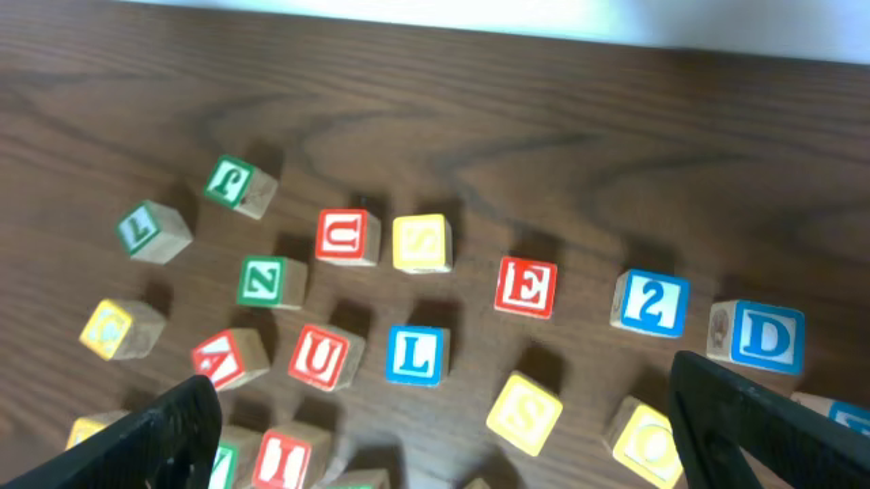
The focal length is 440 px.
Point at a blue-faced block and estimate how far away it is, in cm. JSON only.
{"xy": [650, 294], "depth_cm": 22.4}
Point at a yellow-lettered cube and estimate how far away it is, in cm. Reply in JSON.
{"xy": [422, 231], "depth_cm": 25.5}
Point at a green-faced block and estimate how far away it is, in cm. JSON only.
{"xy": [273, 277], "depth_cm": 26.8}
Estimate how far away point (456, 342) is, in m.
0.268
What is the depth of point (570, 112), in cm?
28.3
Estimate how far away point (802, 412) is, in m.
0.061
